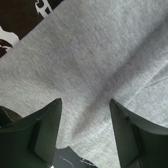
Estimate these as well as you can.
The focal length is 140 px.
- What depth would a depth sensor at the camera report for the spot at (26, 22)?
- About 5.1 inches.
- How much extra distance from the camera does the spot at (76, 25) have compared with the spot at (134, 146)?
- About 2.0 inches.
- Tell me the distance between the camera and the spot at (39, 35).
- About 5.2 inches.
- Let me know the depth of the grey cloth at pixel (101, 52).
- About 5.3 inches.
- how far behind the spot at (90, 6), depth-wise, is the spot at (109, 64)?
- About 1.0 inches.
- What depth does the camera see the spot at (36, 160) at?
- About 3.1 inches.
